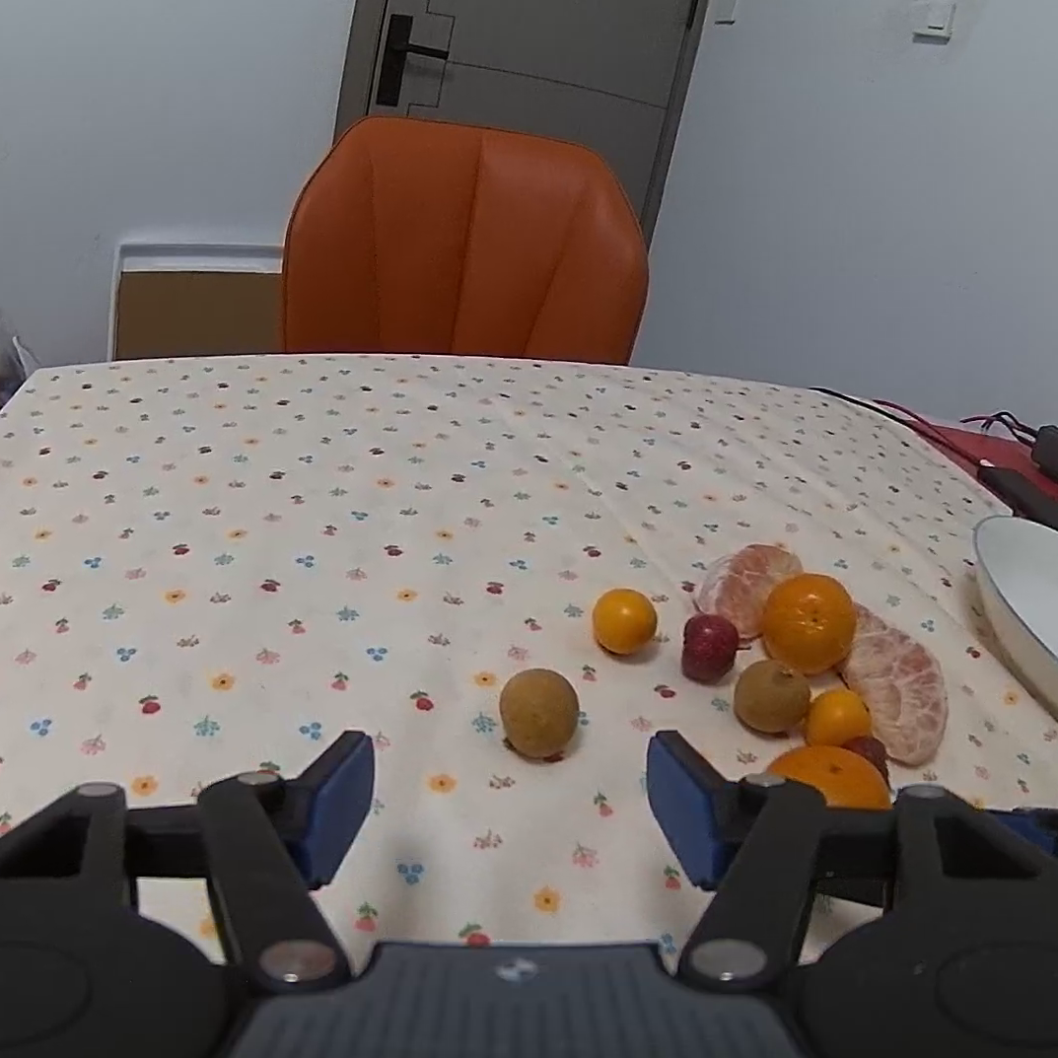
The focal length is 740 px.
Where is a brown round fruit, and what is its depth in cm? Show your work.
Pixel: (539, 713)
Opposite edges: (538, 669), (538, 762)
Span in the image = 762 − 669 = 93 px
Actual span ≈ 2.9 cm
Depth = focal length × actual span / span in the image = 740 × 2.9 / 93 = 23.1 cm
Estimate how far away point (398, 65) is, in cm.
139.7
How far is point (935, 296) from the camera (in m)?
1.02
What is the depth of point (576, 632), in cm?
27.7
